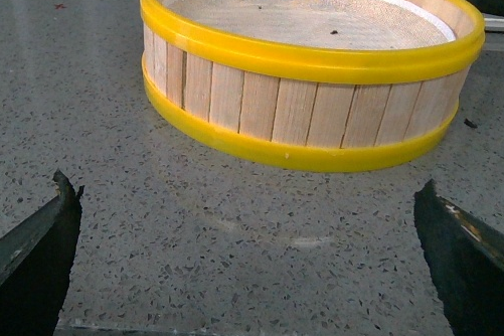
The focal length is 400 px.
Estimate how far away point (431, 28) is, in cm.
29.3
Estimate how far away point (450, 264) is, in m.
0.086
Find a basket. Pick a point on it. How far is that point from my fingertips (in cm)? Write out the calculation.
Where the fingertips would meet: pixel (243, 204), depth ≈ 10.2 cm
Basket: pixel (274, 103), depth ≈ 19.6 cm
Forward = object depth - fingertip depth = 19.6 - 10.2 = 9.4 cm
Right of the fingertips ≈ 2.3 cm
Down from the fingertips ≈ -2.9 cm
Distance = sqrt(forward^2 + right^2 + down^2) = sqrt(9.4^2 + 2.3^2 + (-2.9)^2) = 10.1 cm
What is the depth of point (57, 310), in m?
0.088
